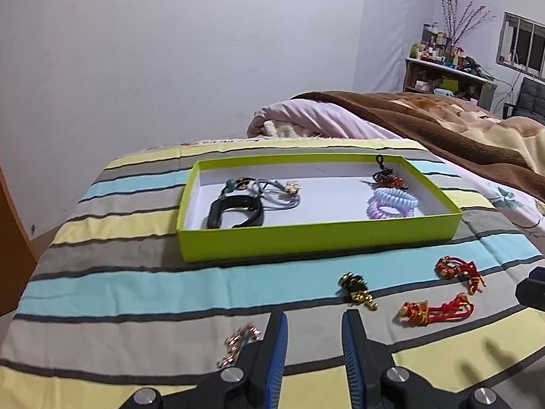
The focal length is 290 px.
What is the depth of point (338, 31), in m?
1.433
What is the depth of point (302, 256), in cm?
25.6
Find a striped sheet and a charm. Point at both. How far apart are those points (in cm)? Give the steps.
Striped sheet: pixel (113, 316), depth ≈ 18.3 cm
Charm: pixel (355, 286), depth ≈ 22.4 cm
Difference across the image ≈ 18.9 cm
Depth difference = 22.4 - 18.3 = 4.1 cm
Distance = sqrt(difference across the image^2 + depth difference^2) = sqrt(18.9^2 + 4.1^2) = 19.3 cm
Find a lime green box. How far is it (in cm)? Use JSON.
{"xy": [339, 200], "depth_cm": 33.6}
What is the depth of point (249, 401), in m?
0.071
